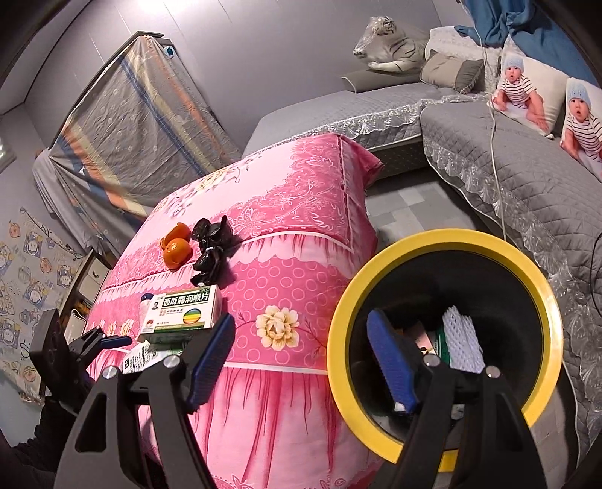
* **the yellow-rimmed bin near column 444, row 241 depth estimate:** 25cm
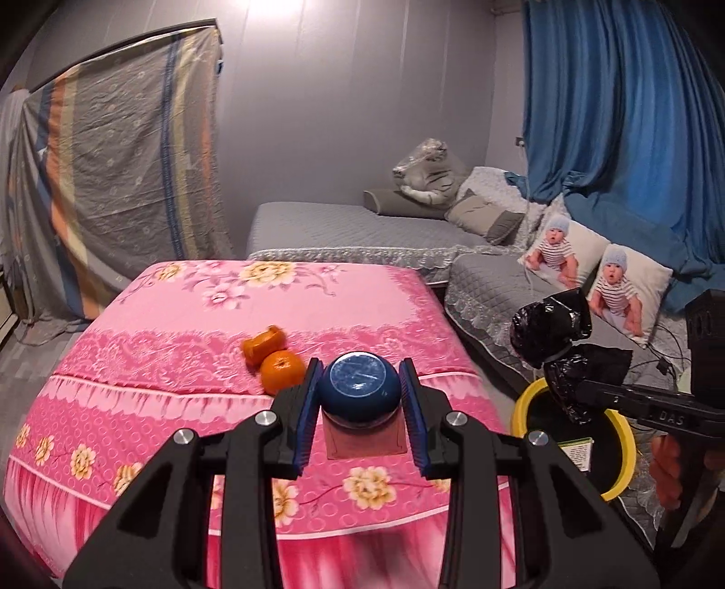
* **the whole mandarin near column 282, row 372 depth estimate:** 32cm
